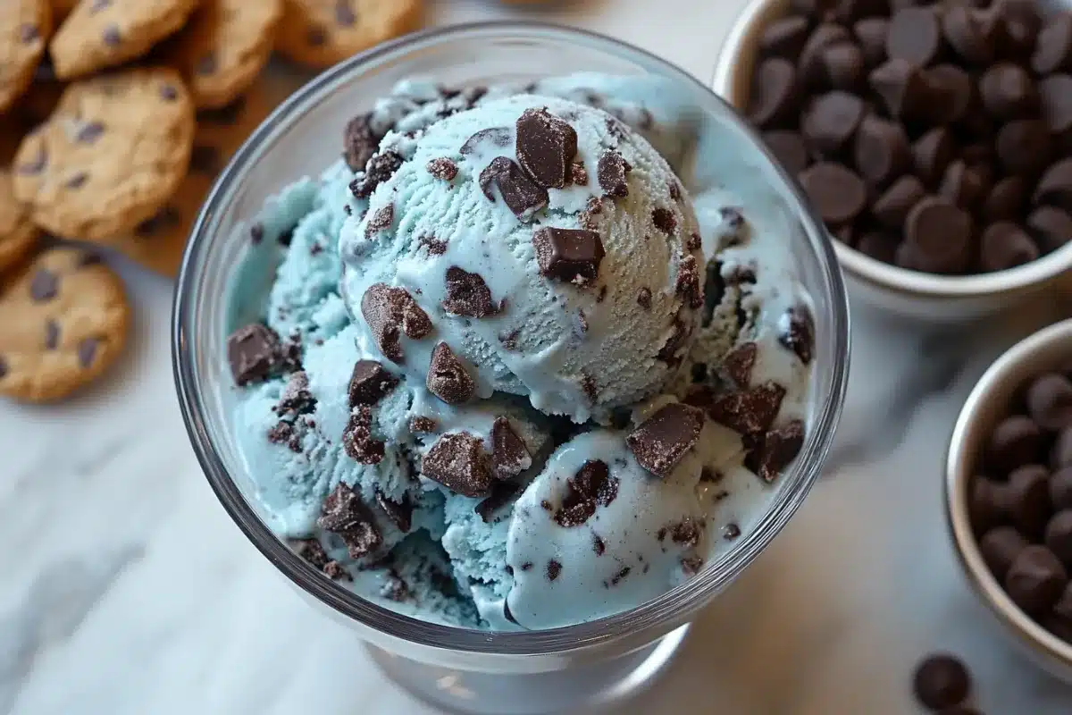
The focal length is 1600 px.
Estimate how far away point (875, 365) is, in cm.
33.4
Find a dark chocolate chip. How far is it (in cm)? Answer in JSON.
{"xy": [546, 147], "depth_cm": 24.5}
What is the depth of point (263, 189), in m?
0.29
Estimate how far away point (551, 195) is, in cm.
24.5
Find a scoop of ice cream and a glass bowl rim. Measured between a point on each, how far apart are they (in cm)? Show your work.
Scoop of ice cream: pixel (526, 256), depth ≈ 24.4 cm
Glass bowl rim: pixel (472, 637), depth ≈ 24.9 cm
Difference in the image plane ≈ 6.0 cm
Depth difference = 24.9 - 24.4 = 0.5 cm
Total distance = √(difference in the image plane² + depth difference²) = √(6.0² + 0.5²) = 6.0 cm
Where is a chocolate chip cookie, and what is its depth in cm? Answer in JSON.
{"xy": [107, 154], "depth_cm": 33.5}
